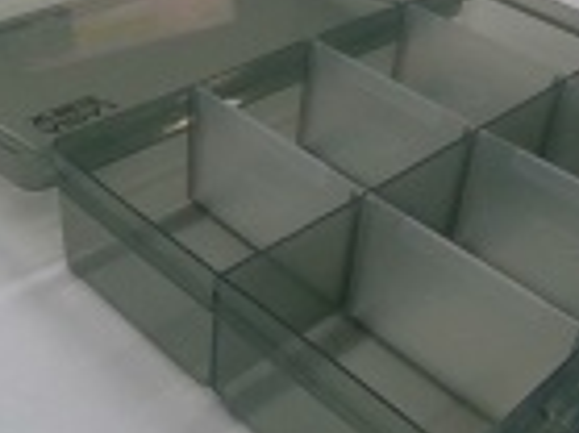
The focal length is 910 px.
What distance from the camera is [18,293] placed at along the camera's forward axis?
24.2cm

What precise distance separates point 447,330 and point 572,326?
3.5 centimetres

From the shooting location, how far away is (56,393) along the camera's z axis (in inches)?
8.57

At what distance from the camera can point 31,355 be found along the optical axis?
0.226m

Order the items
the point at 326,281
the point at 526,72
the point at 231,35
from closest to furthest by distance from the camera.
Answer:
1. the point at 326,281
2. the point at 526,72
3. the point at 231,35

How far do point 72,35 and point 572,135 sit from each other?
7.33 inches

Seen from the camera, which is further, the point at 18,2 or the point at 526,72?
the point at 18,2

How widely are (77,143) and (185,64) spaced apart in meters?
0.111

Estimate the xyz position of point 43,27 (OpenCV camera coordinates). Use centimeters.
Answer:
(-9.5, -7.4, 34.6)

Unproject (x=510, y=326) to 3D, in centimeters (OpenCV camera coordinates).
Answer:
(4.9, 2.5, 20.6)

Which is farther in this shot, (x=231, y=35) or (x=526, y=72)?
(x=231, y=35)

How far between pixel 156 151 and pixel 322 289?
6.4 cm

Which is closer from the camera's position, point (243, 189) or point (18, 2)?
point (243, 189)

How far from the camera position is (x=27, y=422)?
21.0cm

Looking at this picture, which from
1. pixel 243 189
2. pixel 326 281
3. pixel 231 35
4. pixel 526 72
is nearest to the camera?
pixel 326 281

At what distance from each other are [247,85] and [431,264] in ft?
0.288

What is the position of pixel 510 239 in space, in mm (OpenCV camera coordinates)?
(62, 6, 255)

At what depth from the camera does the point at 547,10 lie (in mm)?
327

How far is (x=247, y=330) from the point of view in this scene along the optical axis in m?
0.191

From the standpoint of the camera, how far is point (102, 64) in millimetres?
325

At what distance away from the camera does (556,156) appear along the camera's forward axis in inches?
11.48

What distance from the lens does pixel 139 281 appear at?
223mm

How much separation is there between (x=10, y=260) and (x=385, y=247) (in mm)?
105
